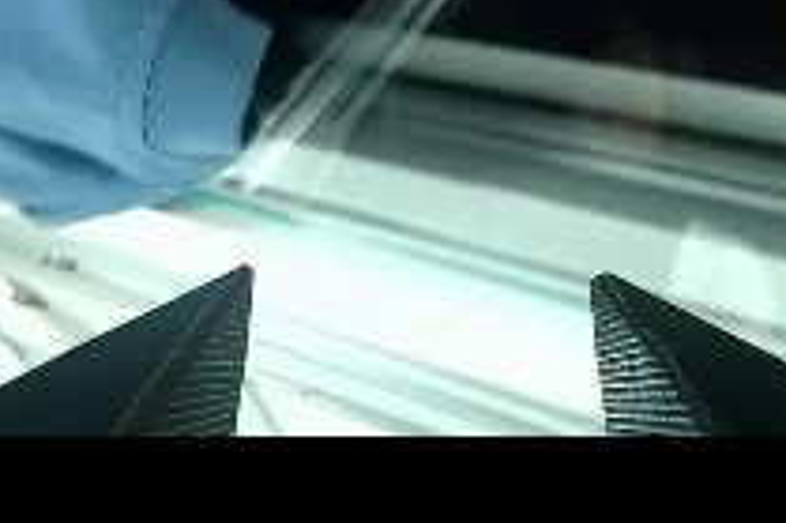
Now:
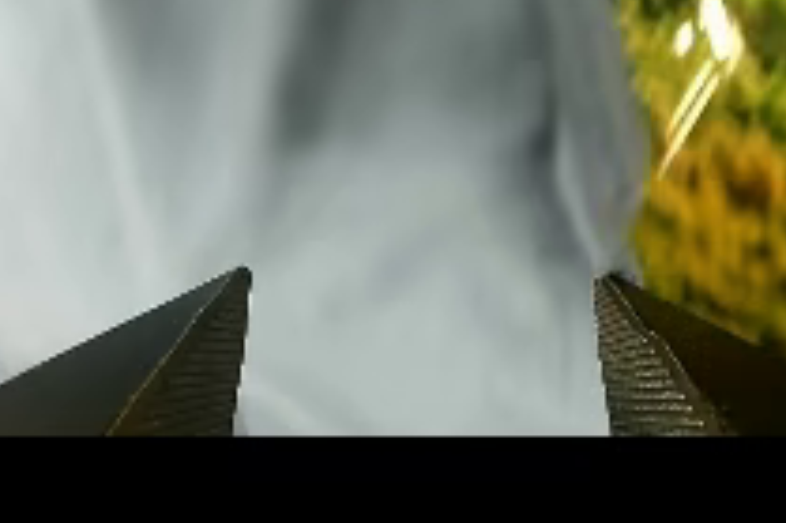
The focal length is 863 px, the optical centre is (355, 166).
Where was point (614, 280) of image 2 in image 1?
on the gripper
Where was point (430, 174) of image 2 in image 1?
out of view
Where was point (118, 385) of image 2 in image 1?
on the gripper
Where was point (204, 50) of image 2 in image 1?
out of view
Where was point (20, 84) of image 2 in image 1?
out of view
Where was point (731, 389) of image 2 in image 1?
on the gripper
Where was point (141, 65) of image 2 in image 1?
out of view
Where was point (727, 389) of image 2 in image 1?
on the gripper
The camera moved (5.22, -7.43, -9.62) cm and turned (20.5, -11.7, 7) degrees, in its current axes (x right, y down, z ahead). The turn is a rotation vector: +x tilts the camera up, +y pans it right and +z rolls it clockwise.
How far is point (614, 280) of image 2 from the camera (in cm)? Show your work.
Same point in image 1: it moves with the camera, so can't triangulate
Estimated depth ≈ 16.0 cm
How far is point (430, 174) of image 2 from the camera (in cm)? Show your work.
Same point in image 1: out of view, so can't triangulate
Estimated depth ≈ 17.6 cm
